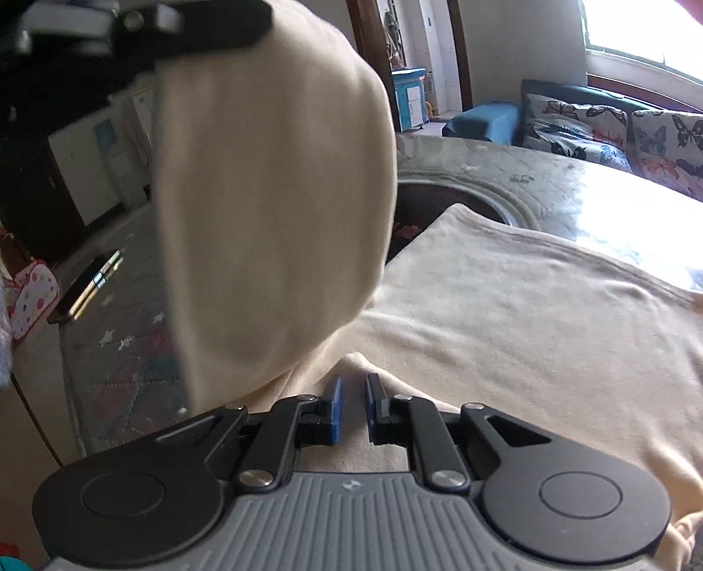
Depth estimate for pixel (352, 422), please.
Answer: ~147 mm
Depth estimate for pixel (364, 42), please.
Answer: ~1873 mm
Depth estimate for pixel (83, 391), please.
Answer: ~220 mm
Depth estimate for pixel (574, 488), please.
Answer: ~44 mm
Depth estimate for pixel (445, 113), please.
Answer: ~3653 mm
